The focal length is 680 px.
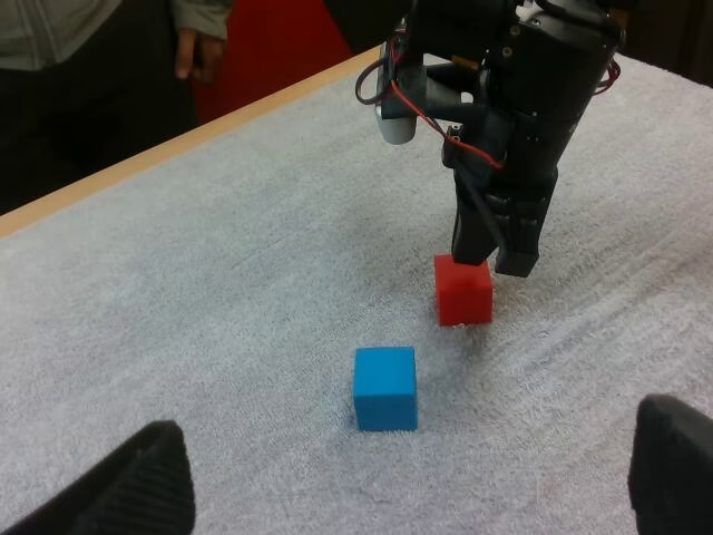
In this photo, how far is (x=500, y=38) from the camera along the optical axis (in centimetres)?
34.1

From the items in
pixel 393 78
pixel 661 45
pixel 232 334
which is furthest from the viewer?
pixel 661 45

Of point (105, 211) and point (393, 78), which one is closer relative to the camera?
point (393, 78)

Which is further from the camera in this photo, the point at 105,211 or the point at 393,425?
the point at 105,211

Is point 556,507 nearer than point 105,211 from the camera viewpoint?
Yes

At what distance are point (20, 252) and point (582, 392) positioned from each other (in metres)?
0.512

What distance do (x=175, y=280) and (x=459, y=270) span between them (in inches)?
9.68

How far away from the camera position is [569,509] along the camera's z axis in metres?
0.394

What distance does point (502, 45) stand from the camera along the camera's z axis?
34.1 centimetres

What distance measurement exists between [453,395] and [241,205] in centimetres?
30.1

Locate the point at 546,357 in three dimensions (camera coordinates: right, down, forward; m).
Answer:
(0.124, 0.055, 0.479)

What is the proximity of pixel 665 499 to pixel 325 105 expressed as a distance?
2.424ft

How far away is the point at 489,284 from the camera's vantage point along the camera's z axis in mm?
483

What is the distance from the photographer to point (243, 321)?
20.98 inches

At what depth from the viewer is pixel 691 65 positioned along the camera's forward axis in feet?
5.111

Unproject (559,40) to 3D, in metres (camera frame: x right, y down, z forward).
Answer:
(0.089, -0.113, 0.322)

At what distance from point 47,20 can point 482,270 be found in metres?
0.543

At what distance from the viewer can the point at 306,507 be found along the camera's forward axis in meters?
0.413

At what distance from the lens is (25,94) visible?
0.744 m

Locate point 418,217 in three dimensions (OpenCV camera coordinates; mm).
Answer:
(42, -55, 603)

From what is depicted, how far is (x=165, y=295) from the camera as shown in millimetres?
566

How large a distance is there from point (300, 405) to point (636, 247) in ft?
0.975

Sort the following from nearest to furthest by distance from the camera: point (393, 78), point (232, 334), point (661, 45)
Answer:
point (393, 78)
point (232, 334)
point (661, 45)
